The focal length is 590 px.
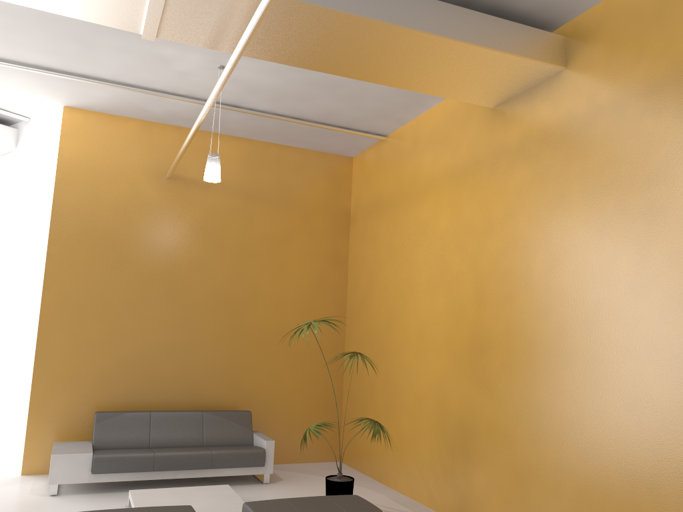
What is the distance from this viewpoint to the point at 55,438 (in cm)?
705

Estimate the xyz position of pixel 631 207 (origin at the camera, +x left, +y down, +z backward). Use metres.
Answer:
(-2.10, -0.35, -4.27)

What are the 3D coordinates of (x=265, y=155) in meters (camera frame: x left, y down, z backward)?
(1.09, -1.45, -8.50)

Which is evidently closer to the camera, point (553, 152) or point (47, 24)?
point (553, 152)

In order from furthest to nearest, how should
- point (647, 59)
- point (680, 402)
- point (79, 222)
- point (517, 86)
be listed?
point (79, 222) > point (517, 86) > point (647, 59) > point (680, 402)

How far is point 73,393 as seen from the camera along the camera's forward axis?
23.5ft

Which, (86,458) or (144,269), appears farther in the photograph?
(144,269)

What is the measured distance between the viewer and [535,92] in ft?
17.6

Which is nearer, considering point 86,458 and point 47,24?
point 47,24

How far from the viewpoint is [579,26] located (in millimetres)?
4930

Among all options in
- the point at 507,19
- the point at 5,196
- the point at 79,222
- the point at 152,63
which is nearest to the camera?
the point at 507,19

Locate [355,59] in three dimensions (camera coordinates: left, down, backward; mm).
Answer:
(-120, -1643, -4931)

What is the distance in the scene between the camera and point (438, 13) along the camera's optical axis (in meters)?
4.55

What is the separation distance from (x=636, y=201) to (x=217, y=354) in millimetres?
5542

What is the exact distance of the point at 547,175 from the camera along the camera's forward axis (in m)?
5.10

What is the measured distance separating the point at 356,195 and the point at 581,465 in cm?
525

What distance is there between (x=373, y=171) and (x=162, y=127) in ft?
9.64

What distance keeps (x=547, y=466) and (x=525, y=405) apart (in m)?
0.52

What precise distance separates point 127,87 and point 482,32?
162 inches

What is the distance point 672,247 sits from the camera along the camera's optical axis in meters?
3.94

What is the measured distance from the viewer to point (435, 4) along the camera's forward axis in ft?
14.9

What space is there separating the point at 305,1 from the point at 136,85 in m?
3.40

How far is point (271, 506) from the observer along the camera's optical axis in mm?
4613
